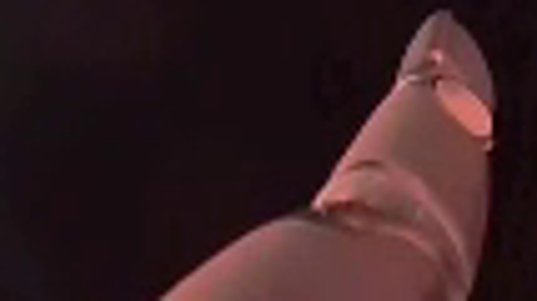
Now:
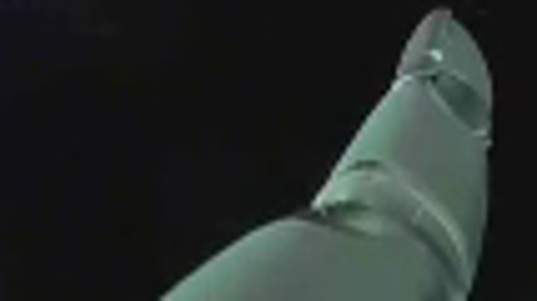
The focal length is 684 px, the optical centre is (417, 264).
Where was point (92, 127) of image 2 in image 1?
[174, 193]
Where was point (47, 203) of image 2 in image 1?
[131, 269]
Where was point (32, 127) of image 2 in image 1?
[112, 194]
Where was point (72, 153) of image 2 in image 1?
[155, 219]
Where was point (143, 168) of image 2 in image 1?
[228, 232]
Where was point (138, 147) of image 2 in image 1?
[222, 212]
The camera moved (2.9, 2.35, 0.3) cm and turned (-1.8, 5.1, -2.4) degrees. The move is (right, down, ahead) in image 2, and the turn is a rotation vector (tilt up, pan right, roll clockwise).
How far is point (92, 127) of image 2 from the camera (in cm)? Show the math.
In image 1: (174, 193)
Lens distortion: too large to triangulate
Depth by eye ~ 75.1 cm
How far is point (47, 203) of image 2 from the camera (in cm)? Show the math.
In image 1: (131, 269)
Lens distortion: too large to triangulate
Depth by eye ~ 74.6 cm
